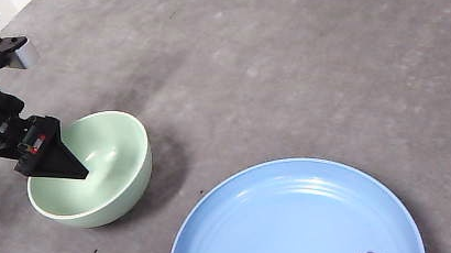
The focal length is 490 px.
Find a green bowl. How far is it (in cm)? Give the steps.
Pixel: (108, 141)
Endpoints: (61, 223), (131, 116)
Size in pixels = √((131 - 61)² + (223 - 116)²) = 128 px
Physical size ≈ 13.8 cm
Distance from the camera = focal length · physical size / size in pixels = 490 · 13.8 / 128 = 52.8 cm
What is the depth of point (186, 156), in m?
0.527
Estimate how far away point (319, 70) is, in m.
0.537
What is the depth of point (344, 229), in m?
0.410
